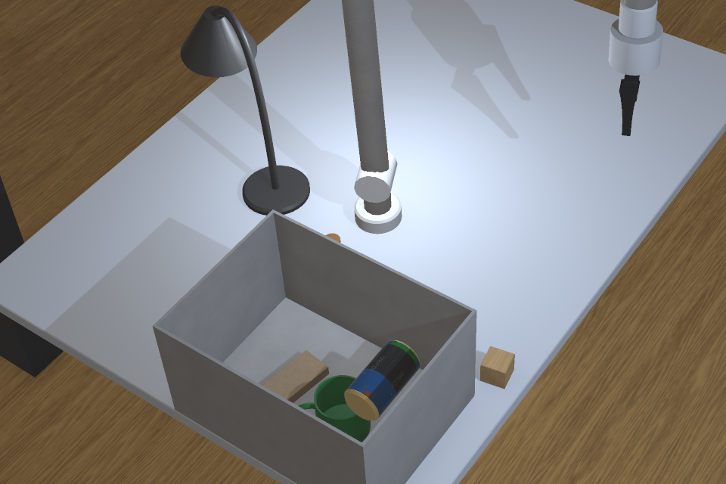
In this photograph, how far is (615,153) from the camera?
97.74 inches

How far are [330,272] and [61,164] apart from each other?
1844 mm

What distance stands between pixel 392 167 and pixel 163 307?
0.482 metres

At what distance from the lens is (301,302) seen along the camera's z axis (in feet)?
7.367

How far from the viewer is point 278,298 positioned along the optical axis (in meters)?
2.246

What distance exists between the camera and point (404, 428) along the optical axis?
1.889m

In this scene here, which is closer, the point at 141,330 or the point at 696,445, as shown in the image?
the point at 141,330

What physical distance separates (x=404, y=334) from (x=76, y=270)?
65.2 centimetres

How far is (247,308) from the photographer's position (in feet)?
7.116

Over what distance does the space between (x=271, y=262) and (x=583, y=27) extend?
100.2cm

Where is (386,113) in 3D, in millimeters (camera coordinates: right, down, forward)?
(49, -263, 2597)

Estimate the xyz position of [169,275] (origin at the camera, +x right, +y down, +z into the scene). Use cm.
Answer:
(-35.5, 6.2, 232.1)

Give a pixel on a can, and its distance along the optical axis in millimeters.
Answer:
[382,380], 1954 millimeters

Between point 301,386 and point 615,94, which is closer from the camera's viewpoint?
point 301,386

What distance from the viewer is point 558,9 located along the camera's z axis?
2.808 metres

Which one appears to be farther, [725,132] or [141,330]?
[725,132]

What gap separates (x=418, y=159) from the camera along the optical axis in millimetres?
2499

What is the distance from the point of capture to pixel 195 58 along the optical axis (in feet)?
7.462
